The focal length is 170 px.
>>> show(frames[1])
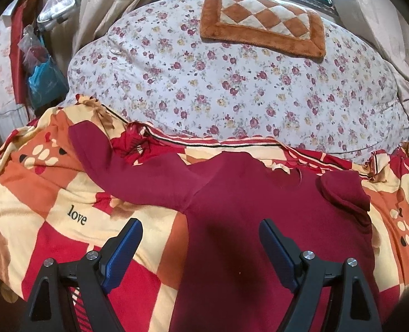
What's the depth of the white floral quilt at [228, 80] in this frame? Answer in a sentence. The camera sees the white floral quilt at [228, 80] at a depth of 17.1 inches.
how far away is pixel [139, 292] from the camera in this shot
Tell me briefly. Looking through the camera, pixel [139, 292] is about 6.3 inches away.
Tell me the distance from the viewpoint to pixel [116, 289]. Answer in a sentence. The estimated depth of pixel [116, 289] from the camera is 6.2 inches.
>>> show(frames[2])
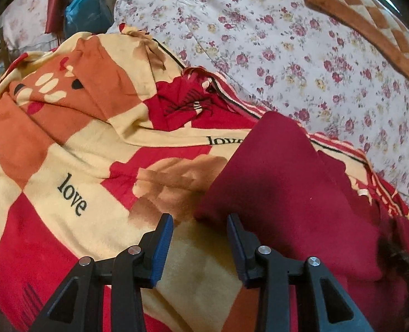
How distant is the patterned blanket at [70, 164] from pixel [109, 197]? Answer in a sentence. From pixel [109, 197] to the patterned blanket at [70, 164] it is 2.6 inches.
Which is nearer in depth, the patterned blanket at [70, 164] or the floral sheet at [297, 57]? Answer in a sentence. Of the two, the patterned blanket at [70, 164] and the floral sheet at [297, 57], the one nearest the camera is the patterned blanket.
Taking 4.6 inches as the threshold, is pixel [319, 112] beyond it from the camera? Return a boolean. true
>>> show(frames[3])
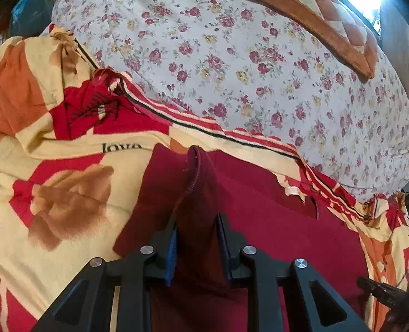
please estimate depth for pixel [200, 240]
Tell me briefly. The photo places pixel [200, 240] at a depth of 4.2 inches.
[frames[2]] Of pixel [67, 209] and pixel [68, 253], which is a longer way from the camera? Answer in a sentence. Seen from the camera, of pixel [67, 209] and pixel [68, 253] the further one is pixel [67, 209].
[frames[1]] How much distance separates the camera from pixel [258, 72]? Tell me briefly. Pixel [258, 72] has a depth from the camera of 16.3 inches.
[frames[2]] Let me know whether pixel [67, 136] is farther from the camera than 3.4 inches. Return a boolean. true
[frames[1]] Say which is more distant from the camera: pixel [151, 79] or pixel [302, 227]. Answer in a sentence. Of pixel [151, 79] and pixel [302, 227], the more remote from the camera is pixel [151, 79].
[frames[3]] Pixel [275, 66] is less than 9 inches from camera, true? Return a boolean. false
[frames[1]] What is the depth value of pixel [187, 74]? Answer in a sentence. Judging by eye, pixel [187, 74] is 18.0 inches from the camera.
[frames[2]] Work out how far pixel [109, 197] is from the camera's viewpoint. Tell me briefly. The camera depth at pixel [109, 197] is 6.2 inches.
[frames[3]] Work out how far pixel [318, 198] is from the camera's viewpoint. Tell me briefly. The depth of pixel [318, 198] is 12.1 inches.
